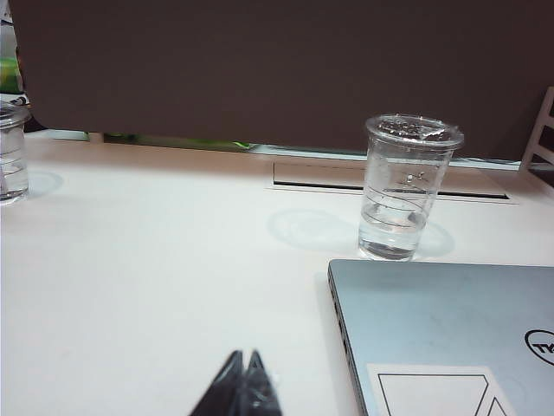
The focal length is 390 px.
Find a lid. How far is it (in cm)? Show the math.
Pixel: (409, 130)
Opposite edges: (365, 124), (463, 138)
Span in the image = sqrt((463 - 365)^2 + (138 - 124)^2) = 99 px
Real span: about 9.2 cm
Distance = focal length * real span / span in the image = 390 * 9.2 / 99 = 36.2 cm
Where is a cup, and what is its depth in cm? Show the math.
Pixel: (14, 182)
Opposite edges: (15, 106), (15, 200)
Span in the image = 200 - 106 = 94 px
Real span: about 11.4 cm
Distance = focal length * real span / span in the image = 390 * 11.4 / 94 = 47.3 cm
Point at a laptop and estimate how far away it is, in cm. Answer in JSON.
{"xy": [453, 340], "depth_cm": 30.6}
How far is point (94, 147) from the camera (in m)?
0.675
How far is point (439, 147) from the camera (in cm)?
36.0
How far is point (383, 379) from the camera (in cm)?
26.7
